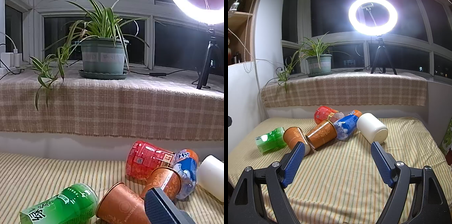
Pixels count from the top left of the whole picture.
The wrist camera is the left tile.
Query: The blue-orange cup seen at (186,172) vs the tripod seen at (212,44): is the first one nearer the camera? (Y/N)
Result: Y
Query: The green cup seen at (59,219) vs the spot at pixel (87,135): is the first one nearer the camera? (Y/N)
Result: Y
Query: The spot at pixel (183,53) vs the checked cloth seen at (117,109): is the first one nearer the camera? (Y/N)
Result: N
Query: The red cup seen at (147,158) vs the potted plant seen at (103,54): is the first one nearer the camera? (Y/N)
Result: Y
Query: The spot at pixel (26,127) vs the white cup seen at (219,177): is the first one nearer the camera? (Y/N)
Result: N
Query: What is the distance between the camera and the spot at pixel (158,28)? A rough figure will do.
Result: Close to 118 centimeters.
